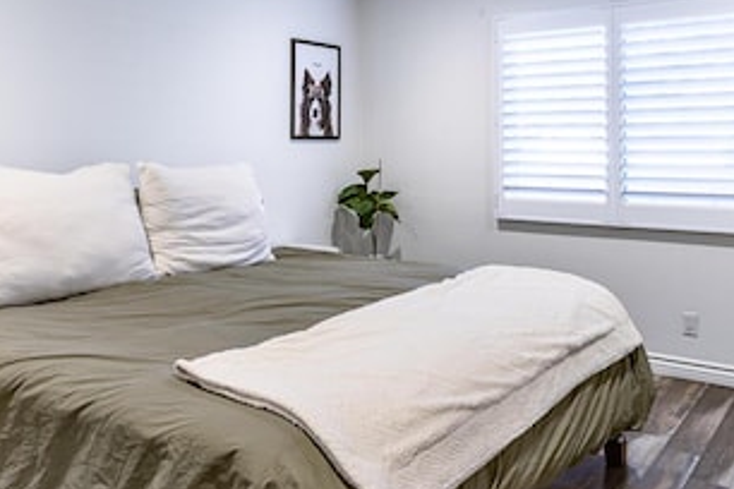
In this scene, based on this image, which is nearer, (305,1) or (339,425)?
(339,425)

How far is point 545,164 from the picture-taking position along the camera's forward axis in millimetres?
4436

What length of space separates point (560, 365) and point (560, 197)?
88.4 inches

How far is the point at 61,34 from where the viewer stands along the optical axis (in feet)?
10.9

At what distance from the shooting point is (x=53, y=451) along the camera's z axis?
73.1 inches

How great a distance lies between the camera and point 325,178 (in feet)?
16.2

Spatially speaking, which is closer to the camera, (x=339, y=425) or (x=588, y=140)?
(x=339, y=425)

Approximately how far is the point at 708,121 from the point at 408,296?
7.22ft

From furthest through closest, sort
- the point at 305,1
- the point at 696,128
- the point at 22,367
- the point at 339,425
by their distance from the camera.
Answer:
1. the point at 305,1
2. the point at 696,128
3. the point at 22,367
4. the point at 339,425

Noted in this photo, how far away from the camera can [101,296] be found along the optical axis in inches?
112

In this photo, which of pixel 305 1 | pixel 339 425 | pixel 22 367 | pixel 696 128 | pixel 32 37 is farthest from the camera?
pixel 305 1

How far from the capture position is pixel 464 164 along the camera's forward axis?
4.79m

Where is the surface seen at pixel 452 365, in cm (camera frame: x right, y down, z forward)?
(22, 31, 199)

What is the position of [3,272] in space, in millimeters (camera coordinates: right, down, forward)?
(-1290, 90, 2620)

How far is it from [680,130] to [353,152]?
2.17 meters

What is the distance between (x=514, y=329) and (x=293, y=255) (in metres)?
1.85

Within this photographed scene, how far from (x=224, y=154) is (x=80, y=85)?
3.18 feet

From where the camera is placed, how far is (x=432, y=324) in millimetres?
2266

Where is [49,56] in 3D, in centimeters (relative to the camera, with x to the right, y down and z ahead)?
(-146, -87, 328)

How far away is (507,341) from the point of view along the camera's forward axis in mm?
2216

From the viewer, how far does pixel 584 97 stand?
424 cm

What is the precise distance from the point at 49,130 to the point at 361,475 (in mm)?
2465

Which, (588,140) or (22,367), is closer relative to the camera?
(22,367)
